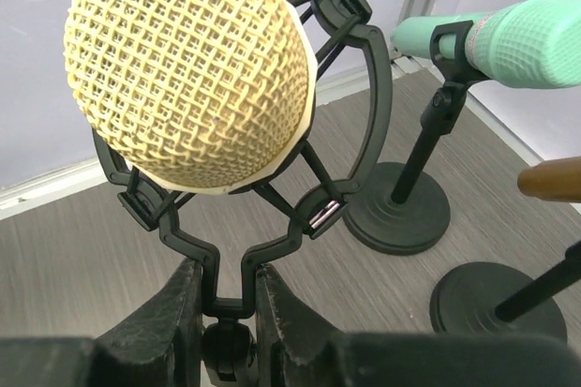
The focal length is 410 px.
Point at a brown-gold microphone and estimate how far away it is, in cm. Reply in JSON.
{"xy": [552, 181], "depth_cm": 27.5}
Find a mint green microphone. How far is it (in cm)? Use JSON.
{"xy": [543, 43], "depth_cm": 18.7}
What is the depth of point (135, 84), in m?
0.082
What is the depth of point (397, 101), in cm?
52.4
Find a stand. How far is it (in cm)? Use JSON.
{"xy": [397, 216], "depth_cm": 41.6}
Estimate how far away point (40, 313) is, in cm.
39.7
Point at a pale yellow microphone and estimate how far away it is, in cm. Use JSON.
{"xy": [190, 62], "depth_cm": 7.9}
